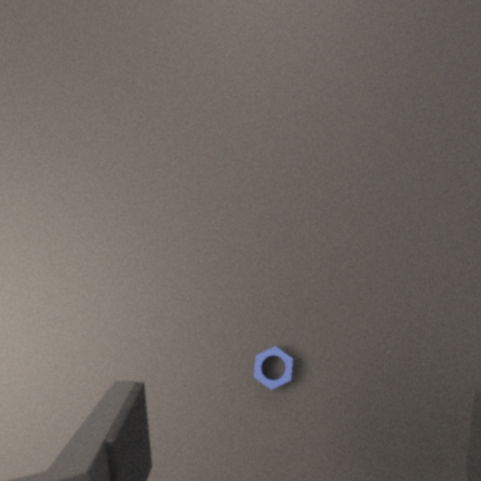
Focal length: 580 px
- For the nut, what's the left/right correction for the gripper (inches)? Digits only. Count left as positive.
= 0.5
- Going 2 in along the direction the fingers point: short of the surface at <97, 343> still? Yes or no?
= yes
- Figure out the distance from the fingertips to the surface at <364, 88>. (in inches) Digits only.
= 6.1
